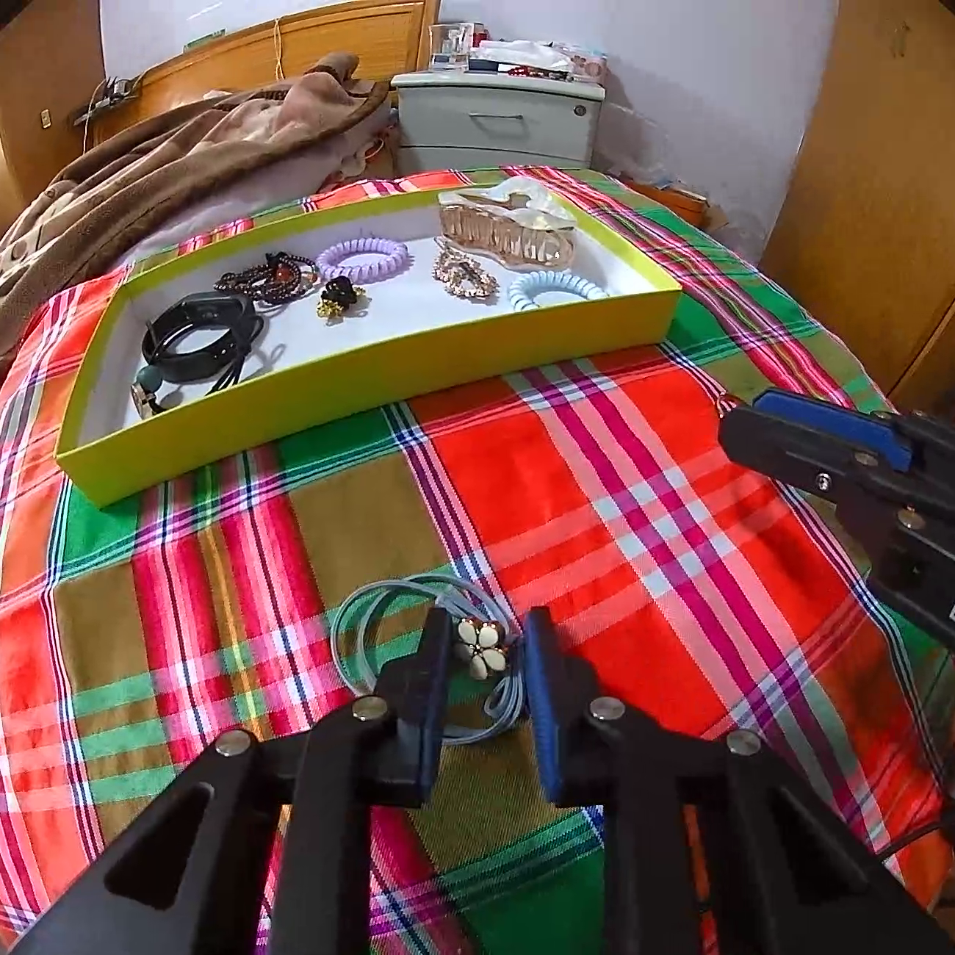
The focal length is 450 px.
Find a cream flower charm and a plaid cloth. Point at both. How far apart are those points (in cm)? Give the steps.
Cream flower charm: pixel (477, 648), depth ~ 11.8 cm
Plaid cloth: pixel (126, 621), depth ~ 11.4 cm
Difference in the image plane ~ 12.0 cm
Depth difference = 11.8 - 11.4 = 0.4 cm
Total distance = sqrt(difference in the image plane**2 + depth difference**2) = sqrt(12.0**2 + 0.4**2) = 12.0 cm
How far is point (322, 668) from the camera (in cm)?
11.7
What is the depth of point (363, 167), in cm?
66.8
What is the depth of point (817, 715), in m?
0.111
